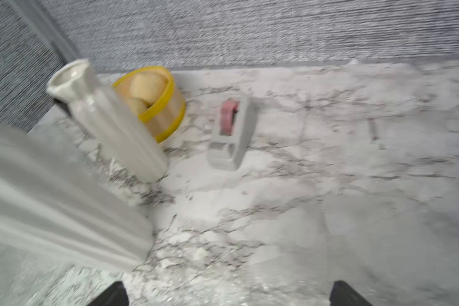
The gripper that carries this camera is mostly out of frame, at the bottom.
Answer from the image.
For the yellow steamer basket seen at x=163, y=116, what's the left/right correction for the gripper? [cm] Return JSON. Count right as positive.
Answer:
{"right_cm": -12.7}
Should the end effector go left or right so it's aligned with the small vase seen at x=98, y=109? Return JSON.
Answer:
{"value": "left"}
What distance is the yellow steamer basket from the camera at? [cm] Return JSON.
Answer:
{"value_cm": 39.1}
